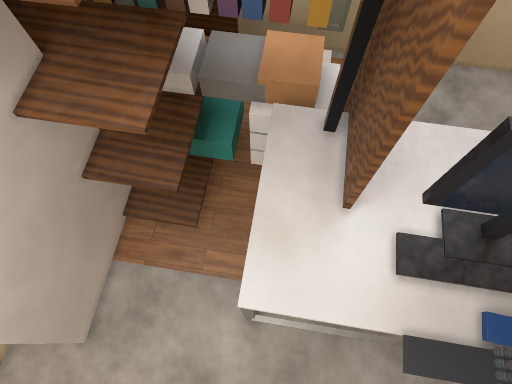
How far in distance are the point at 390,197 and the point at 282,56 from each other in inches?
31.77

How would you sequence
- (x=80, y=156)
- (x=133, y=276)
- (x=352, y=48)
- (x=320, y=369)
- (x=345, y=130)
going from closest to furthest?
1. (x=352, y=48)
2. (x=345, y=130)
3. (x=80, y=156)
4. (x=320, y=369)
5. (x=133, y=276)

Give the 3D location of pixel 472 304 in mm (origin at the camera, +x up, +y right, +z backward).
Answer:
(-376, 723, -1141)

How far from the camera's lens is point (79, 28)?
1258 mm

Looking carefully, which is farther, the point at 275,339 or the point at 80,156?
the point at 275,339

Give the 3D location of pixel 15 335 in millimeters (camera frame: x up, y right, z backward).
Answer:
(-535, -897, -1274)

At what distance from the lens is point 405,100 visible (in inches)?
29.23

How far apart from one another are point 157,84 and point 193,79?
0.543 metres

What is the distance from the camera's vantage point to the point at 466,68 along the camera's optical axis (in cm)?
252.1

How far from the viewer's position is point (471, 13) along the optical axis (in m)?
0.519

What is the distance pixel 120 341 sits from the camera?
1794 millimetres

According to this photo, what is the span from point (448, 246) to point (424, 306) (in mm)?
226

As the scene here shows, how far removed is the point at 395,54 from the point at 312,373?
1534mm

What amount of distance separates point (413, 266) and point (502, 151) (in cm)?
54.6

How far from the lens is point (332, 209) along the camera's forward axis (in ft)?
4.196

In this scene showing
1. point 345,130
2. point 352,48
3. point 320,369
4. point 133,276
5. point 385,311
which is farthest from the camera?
point 133,276

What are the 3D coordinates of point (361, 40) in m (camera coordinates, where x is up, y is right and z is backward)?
(0.437, 0.304, -0.986)

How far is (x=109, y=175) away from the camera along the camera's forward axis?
1.541 metres

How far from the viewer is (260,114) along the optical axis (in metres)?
1.660

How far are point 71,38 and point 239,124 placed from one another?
3.581 ft

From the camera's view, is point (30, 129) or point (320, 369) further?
point (320, 369)

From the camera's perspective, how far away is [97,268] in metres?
1.811

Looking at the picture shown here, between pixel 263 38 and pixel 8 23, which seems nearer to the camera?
pixel 8 23
